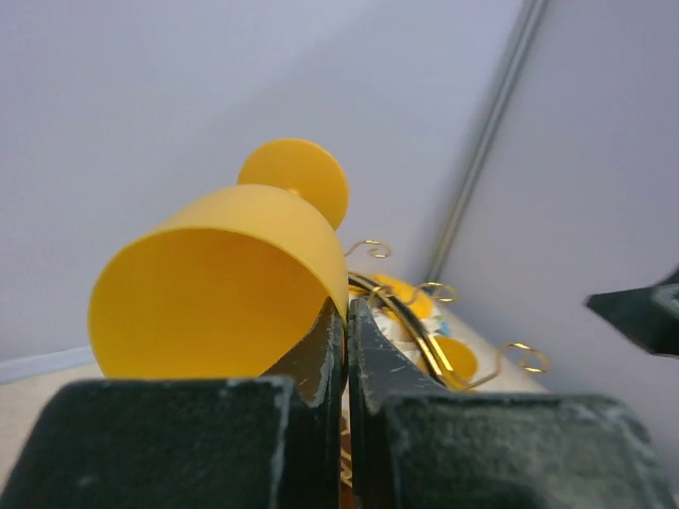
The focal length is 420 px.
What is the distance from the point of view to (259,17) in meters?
0.542

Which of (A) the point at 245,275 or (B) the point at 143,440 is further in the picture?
(A) the point at 245,275

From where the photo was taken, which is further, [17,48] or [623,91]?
[623,91]

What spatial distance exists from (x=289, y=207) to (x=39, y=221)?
52.3 centimetres

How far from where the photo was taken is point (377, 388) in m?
0.073

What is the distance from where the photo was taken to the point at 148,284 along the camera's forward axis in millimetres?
153

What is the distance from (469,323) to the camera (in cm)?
101.8

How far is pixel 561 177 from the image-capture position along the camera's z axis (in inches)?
31.92

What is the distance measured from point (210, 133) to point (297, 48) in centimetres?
17.5

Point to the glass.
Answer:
(222, 286)

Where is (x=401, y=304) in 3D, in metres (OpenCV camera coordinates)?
(0.057, 0.050, 0.422)

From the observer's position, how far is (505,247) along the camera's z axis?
923mm

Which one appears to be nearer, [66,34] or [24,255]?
[66,34]

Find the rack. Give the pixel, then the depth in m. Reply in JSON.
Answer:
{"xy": [434, 353], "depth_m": 0.392}

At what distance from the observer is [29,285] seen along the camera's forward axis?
21.71 inches

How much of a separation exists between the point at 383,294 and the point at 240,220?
0.321 meters

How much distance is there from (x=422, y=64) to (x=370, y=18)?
14.6cm

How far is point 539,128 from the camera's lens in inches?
32.81

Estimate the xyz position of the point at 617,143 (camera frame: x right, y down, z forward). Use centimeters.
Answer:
(48.5, -19.8, 72.8)
